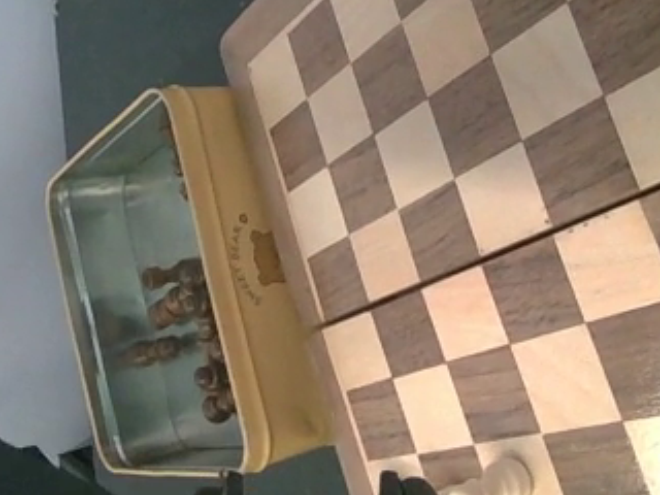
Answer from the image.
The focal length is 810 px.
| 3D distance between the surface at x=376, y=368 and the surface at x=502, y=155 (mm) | 104 |
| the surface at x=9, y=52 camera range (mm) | 650 |
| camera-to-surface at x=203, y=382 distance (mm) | 425 |
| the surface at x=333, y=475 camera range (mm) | 393 |
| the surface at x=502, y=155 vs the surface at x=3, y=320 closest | surface at x=502, y=155 |
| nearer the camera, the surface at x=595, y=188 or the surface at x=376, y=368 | surface at x=595, y=188 |
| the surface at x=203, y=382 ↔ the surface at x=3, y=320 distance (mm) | 324 |
